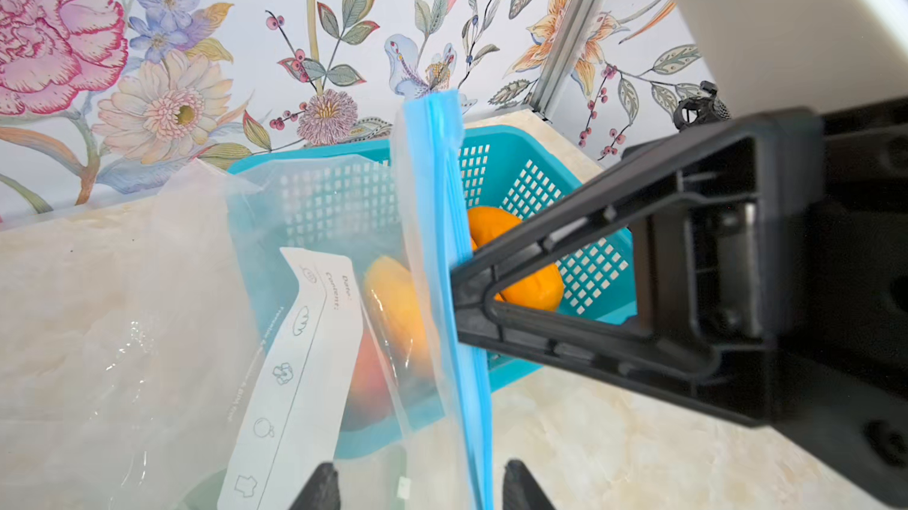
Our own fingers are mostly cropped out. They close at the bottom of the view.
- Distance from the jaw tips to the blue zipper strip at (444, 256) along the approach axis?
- Approximately 1.3 in
